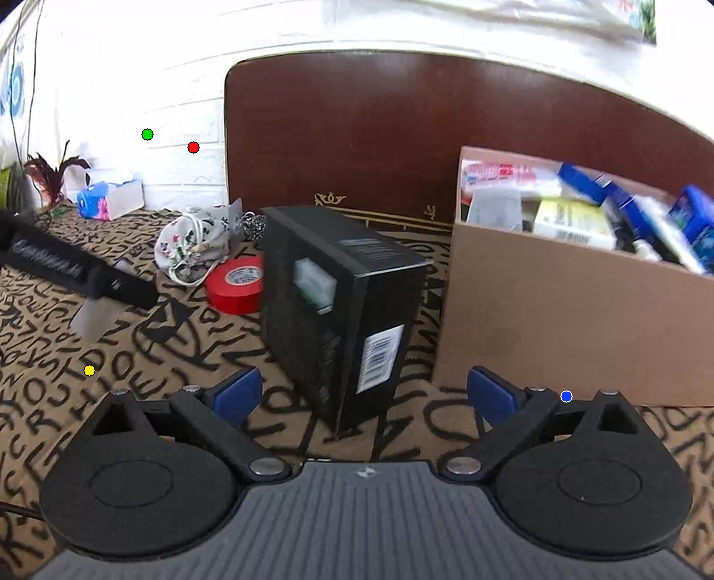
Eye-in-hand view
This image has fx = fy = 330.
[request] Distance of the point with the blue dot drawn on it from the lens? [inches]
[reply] 7.6
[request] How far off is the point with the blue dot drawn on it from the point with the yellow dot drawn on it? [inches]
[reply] 14.2
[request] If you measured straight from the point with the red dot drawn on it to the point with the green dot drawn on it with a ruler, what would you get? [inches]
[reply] 5.3
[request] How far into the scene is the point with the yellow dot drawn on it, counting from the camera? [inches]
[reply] 7.6
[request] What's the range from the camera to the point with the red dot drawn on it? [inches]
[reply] 19.0
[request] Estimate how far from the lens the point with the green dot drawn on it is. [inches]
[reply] 19.3
